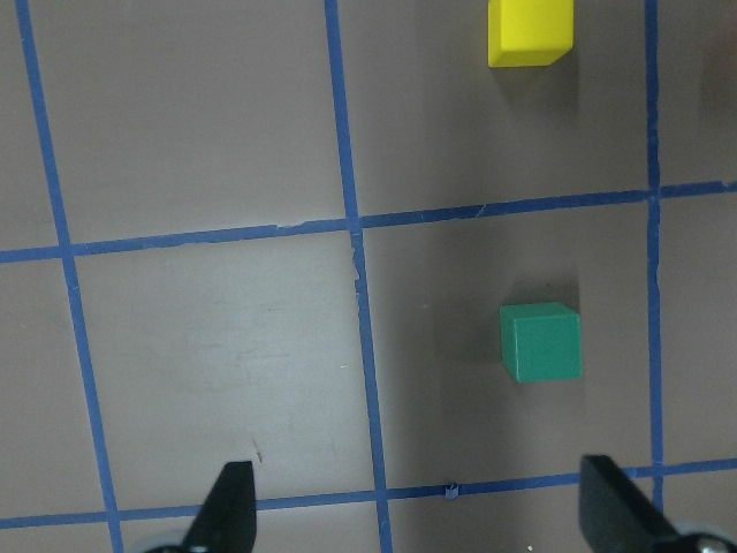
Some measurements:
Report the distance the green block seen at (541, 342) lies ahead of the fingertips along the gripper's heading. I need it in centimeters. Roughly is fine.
roughly 24 centimeters
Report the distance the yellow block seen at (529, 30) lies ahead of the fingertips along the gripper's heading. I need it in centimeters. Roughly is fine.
roughly 23 centimeters
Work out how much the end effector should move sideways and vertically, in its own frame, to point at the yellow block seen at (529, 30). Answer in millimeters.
right by 93 millimeters / up by 203 millimeters
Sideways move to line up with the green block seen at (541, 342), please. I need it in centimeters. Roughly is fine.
right by 11 centimeters
